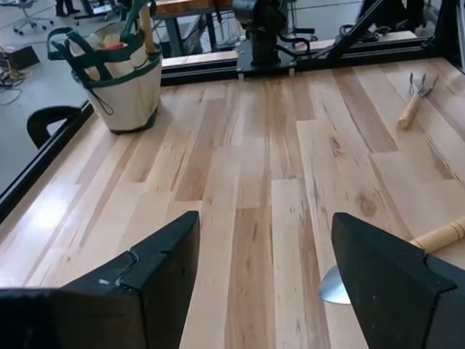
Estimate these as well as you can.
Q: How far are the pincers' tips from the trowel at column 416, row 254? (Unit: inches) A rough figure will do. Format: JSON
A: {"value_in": 2}
